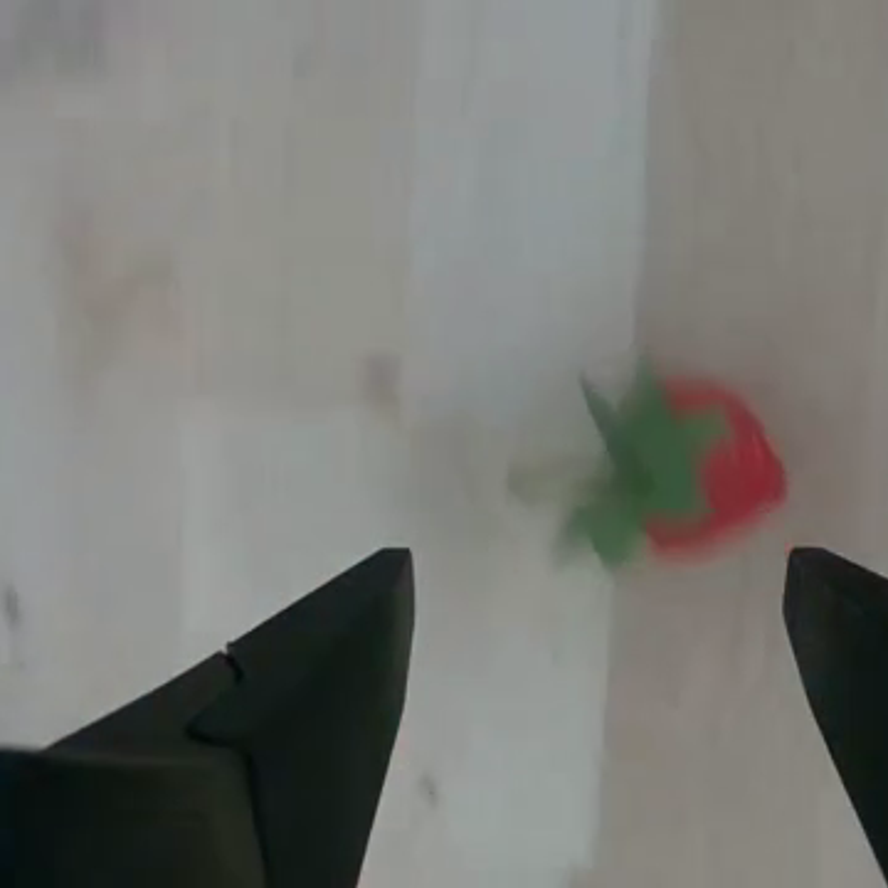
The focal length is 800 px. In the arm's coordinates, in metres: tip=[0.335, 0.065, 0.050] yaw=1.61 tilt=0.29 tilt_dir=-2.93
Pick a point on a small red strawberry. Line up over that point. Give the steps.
Small red strawberry: at (696, 469)
Spot straight below the gripper: (598, 525)
Error right in the image ~ 0.016 m
Error up in the image ~ 0.014 m
Image right, in the arm's axes = (cos(yaw), sin(yaw)) = (cos(1.61), sin(1.61)) = (-0.039, 0.999)
Image up, in the arm's axes = (-sin(yaw), cos(yaw)) = (-0.999, -0.039)
Move = error right * image right + error up * image up = 0.016 * (-0.039, 0.999) + 0.014 * (-0.999, -0.039) = (-0.015, 0.015) m
Target = tip + move = (0.335, 0.065) + (-0.015, 0.015) = (0.320, 0.080) m
Length of the move = sqrt((-0.015)**2 + 0.015**2) = 0.021 m
Lined up already (within 0.02 m)? 0.021 >= 0.02, so no
